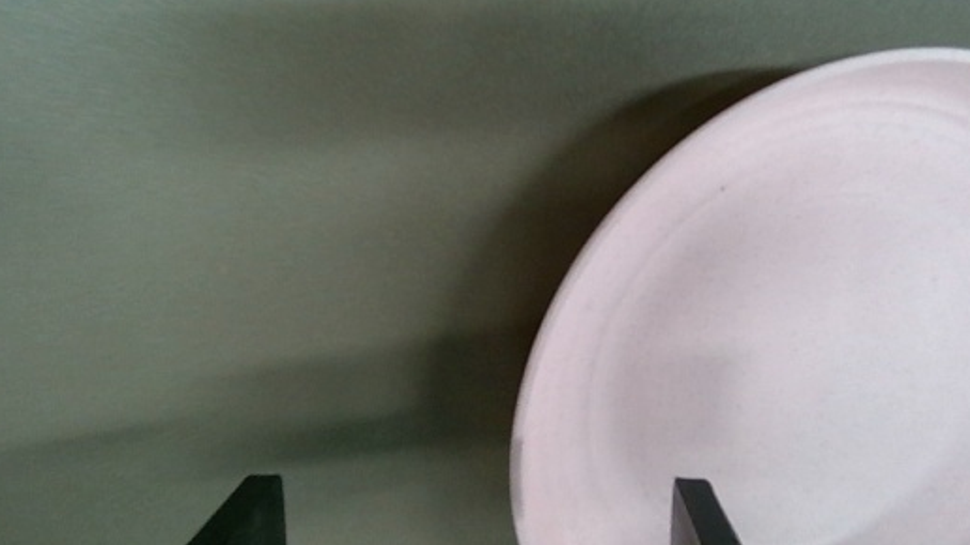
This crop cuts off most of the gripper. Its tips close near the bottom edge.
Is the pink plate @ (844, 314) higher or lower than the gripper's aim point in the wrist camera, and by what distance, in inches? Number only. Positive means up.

+1.6

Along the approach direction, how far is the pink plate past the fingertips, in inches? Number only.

2.0

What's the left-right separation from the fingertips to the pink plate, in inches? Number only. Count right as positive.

+4.1

